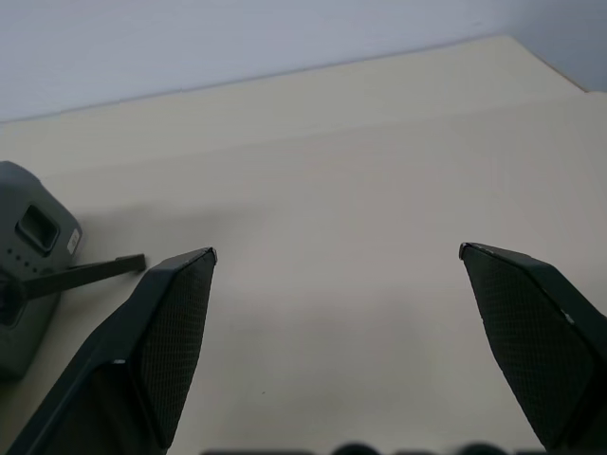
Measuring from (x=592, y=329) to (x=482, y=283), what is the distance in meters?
0.03

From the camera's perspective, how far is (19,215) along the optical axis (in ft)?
0.70

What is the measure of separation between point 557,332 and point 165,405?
7.2 cm

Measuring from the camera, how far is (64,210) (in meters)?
0.26

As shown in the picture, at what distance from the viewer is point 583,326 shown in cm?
6.2

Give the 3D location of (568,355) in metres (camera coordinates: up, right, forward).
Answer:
(-0.022, 0.046, 0.063)

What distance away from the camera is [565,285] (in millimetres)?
70

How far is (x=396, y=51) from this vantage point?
0.45 meters

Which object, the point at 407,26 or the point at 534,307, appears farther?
the point at 407,26

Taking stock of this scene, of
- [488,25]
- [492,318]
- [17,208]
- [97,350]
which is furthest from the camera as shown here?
[488,25]

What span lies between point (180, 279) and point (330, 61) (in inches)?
17.39

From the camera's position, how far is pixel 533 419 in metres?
0.07

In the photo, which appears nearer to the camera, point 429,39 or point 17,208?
point 17,208

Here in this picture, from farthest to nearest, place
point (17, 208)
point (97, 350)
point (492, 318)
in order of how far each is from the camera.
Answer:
point (17, 208) > point (492, 318) > point (97, 350)

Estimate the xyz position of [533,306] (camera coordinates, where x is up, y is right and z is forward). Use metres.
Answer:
(-0.015, 0.046, 0.072)

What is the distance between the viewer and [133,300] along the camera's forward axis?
6.9 cm

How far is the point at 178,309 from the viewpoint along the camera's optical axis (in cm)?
7.5

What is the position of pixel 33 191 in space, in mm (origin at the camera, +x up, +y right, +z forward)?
(22, -163, 228)

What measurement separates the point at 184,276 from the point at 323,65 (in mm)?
440

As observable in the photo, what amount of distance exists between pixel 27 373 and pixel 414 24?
47.9 centimetres

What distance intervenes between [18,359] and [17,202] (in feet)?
0.29

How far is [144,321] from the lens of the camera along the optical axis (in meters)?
0.06
